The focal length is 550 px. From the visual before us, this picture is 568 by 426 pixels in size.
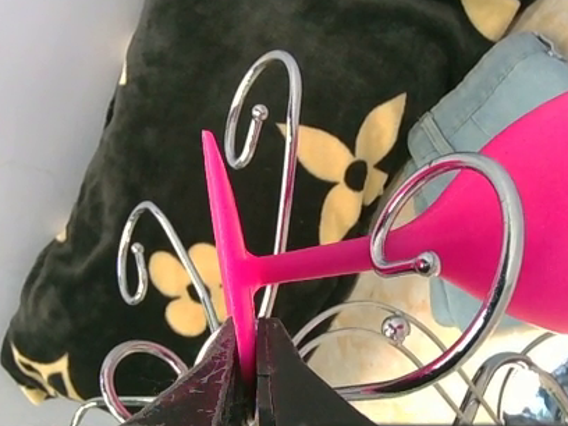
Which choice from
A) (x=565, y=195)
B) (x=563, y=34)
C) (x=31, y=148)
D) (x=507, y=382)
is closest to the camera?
(x=565, y=195)

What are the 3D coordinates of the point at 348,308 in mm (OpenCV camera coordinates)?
(72, 106, 603)

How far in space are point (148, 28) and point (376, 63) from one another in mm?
215

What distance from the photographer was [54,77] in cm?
61.7

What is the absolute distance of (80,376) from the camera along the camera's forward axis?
59.6 cm

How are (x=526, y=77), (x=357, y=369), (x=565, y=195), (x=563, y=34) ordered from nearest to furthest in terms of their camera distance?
1. (x=565, y=195)
2. (x=526, y=77)
3. (x=563, y=34)
4. (x=357, y=369)

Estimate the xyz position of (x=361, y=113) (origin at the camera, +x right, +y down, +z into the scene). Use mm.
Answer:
(71, -91, 510)

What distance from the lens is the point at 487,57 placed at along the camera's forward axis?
0.506 m

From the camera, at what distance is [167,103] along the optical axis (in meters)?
0.510

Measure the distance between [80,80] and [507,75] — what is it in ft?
1.489

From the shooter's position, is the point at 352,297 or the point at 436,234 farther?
the point at 352,297

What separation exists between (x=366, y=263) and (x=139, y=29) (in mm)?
472

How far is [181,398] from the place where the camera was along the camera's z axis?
87 millimetres

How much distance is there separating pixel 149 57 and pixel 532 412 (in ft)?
1.453

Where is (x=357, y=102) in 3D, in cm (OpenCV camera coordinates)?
(6.6, -10.0, 50.6)

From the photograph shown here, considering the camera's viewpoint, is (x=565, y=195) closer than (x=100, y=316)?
Yes

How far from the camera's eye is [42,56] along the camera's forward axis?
603 millimetres

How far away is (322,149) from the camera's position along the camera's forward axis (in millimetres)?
512

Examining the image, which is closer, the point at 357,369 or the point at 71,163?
the point at 357,369

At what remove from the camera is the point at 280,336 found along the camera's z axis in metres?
0.124

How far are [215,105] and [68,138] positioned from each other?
0.247m

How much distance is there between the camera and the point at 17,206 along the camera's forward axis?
25.86 inches

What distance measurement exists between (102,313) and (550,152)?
528 mm
